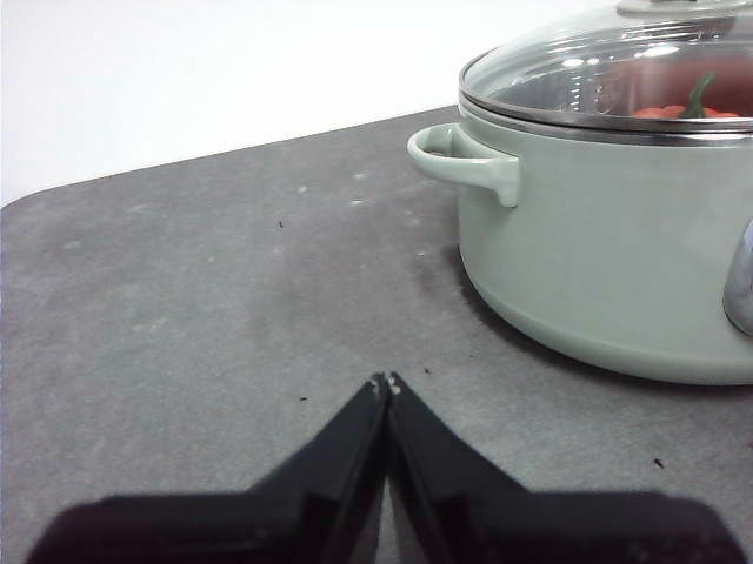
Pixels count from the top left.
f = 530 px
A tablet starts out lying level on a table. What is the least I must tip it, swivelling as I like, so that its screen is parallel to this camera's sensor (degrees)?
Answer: 58
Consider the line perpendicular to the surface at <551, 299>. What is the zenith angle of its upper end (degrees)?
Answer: 89
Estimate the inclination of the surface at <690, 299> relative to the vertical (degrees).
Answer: 1
